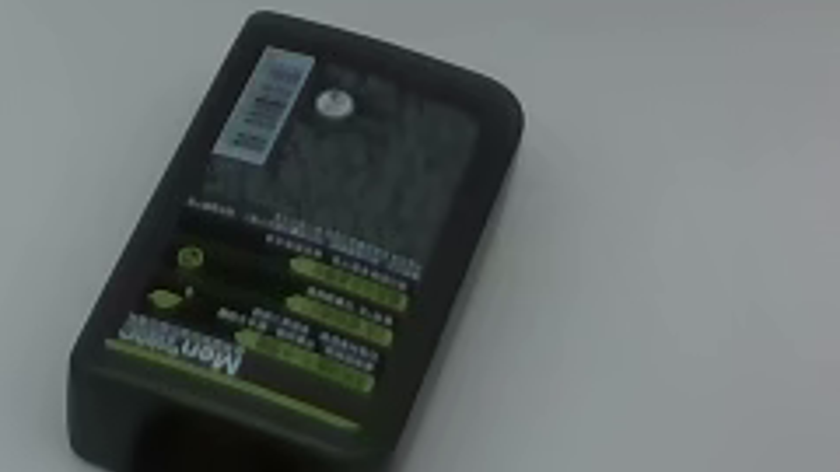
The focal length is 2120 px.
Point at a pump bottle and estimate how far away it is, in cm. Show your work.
Location: (302, 284)
Opposite edges: (107, 287), (423, 402)
Apparent size = sqrt((423 - 107)^2 + (402 - 287)^2) = 336 px
Physical size ≈ 6.5 cm
Distance = focal length * physical size / apparent size = 2120 * 6.5 / 336 = 41.0 cm
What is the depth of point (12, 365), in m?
0.444
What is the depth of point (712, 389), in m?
0.443
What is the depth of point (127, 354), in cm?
40.1
